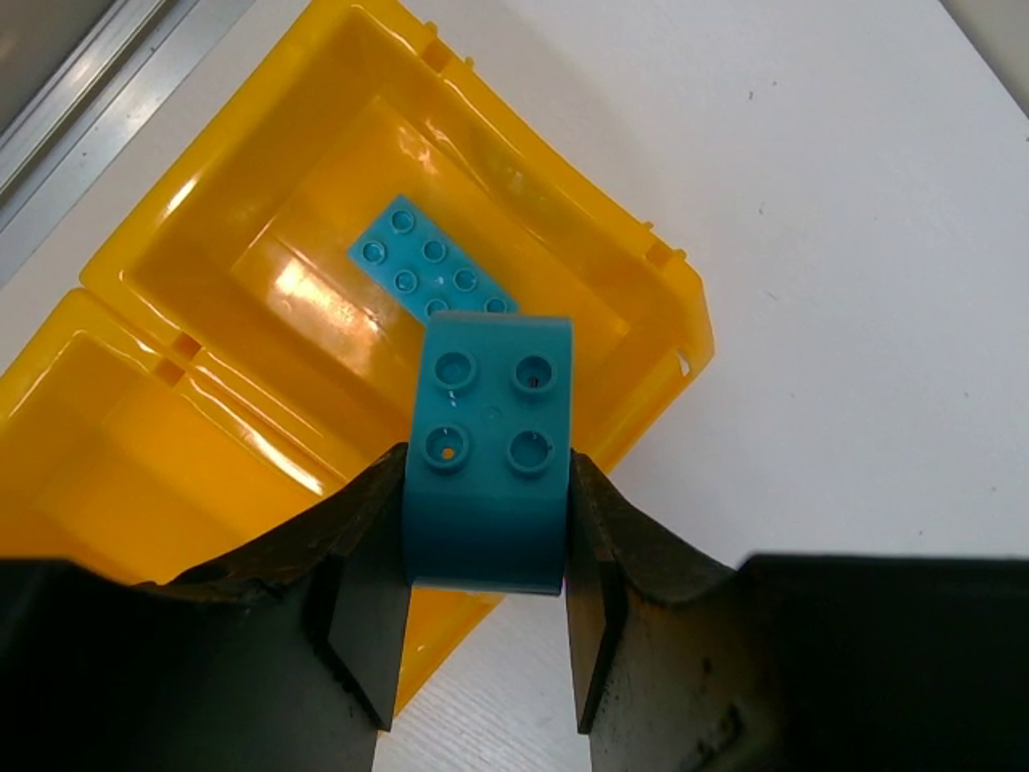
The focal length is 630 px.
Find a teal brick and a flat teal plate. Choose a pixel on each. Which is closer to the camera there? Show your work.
Teal brick: at (491, 443), depth: about 12.6 cm
Flat teal plate: at (431, 279), depth: about 24.3 cm
Comparison: 12.6 < 24.3
Answer: teal brick
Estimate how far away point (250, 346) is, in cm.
21.3
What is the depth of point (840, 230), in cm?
28.8
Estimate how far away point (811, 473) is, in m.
0.304
